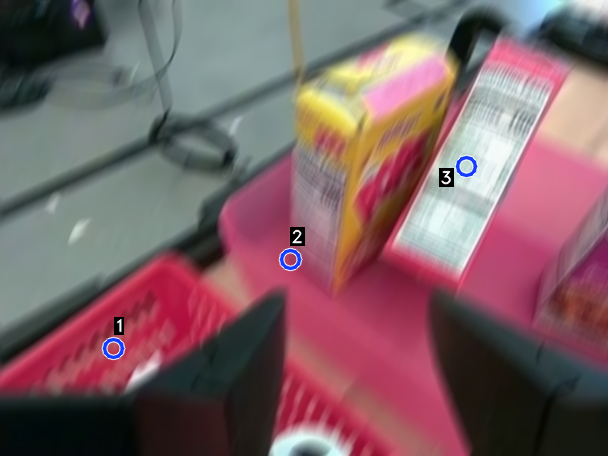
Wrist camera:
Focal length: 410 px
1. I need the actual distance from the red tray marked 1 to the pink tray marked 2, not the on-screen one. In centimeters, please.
About 11.5 cm.
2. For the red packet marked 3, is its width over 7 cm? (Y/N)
N.
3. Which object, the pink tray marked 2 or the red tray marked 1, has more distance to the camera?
The pink tray.
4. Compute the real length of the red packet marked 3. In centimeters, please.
About 12.2 cm.
